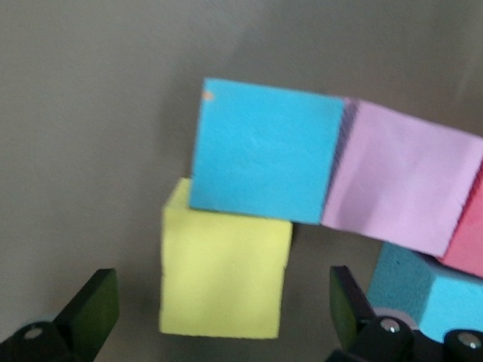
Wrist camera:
Aligning the claw with the light blue cube at (267,138) in the gripper frame takes 1.9 cm right and 6.1 cm up.
The gripper is lined up with the yellow block at (223,259) once it moves 0.0 cm left and 0.5 cm up.
Measured sideways from the fingers, the position of the pink block at (406,168) is 8.1 cm right.
In the gripper's own frame, the pink block at (406,168)'s up/down displacement from the approach line is 4.7 cm up.
